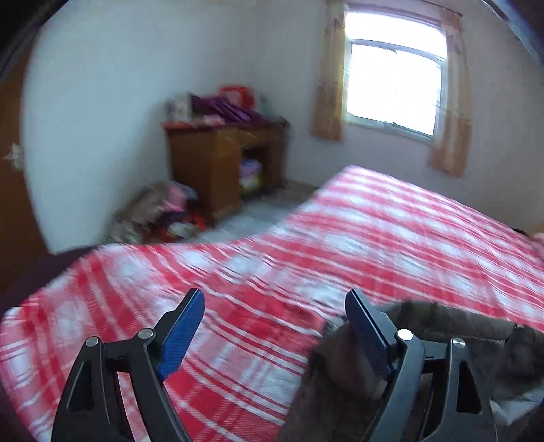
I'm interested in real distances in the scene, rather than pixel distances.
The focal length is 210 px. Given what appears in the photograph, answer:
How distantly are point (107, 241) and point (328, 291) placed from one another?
1619mm

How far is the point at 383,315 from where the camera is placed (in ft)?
0.270

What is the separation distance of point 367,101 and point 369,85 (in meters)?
0.184

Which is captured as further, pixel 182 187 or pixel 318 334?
pixel 182 187

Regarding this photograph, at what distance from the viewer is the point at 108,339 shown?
0.602 ft

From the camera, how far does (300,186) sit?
2282 millimetres

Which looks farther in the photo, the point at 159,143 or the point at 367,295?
the point at 159,143

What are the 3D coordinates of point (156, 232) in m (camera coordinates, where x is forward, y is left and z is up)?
(1.313, 0.819, 0.012)

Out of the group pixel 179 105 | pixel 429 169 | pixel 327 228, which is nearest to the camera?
pixel 327 228

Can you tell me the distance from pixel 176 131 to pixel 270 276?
4.991ft

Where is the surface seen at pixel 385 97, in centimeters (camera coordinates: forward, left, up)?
(148.1, -107.9, 132.0)

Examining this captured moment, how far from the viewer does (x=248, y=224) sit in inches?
64.21

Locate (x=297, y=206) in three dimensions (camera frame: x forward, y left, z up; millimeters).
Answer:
(1960, -226, 260)

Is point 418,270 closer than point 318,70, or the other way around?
point 418,270

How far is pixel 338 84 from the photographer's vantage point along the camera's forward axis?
4.960 feet

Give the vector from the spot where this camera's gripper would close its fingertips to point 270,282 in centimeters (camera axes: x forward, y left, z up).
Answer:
(20.2, 0.4, -4.3)

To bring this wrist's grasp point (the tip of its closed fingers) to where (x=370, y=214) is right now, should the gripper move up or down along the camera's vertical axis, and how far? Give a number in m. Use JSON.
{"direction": "up", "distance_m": 0.096}

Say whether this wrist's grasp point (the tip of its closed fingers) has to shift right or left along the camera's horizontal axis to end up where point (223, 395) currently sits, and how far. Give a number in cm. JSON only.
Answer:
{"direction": "left", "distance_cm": 5.3}

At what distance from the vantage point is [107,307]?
225 millimetres

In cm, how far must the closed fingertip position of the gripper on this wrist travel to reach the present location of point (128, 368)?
9.7

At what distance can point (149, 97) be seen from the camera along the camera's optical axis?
1130 mm

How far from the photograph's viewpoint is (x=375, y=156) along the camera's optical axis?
174.9 cm

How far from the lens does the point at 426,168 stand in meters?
1.514

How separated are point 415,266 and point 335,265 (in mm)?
196

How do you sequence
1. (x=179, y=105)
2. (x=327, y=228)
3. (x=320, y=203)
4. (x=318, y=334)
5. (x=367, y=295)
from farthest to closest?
(x=179, y=105) > (x=320, y=203) > (x=327, y=228) > (x=367, y=295) > (x=318, y=334)

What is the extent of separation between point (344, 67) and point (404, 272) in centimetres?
197.1

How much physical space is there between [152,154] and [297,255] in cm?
156.2
